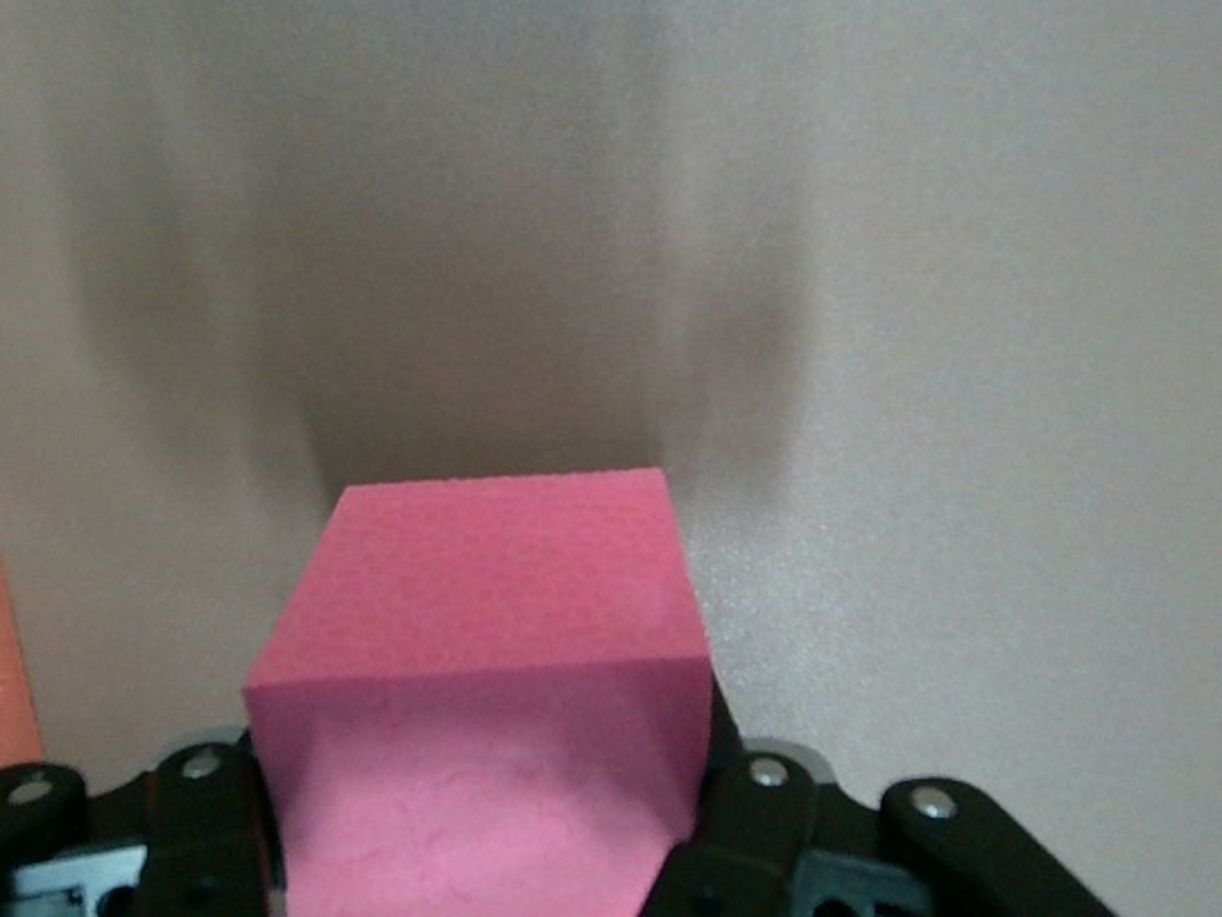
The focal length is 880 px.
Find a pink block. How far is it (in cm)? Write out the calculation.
Pixel: (478, 689)
Endpoints: (251, 715), (709, 688)
Apparent size = √((709 − 251)² + (715 − 688)²) = 459 px
Physical size ≈ 5.8 cm
Depth = focal length × physical size / apparent size = 880 × 5.8 / 459 = 11.1 cm
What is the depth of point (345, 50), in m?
0.165
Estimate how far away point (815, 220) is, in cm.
16.6
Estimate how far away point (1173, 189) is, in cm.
16.0
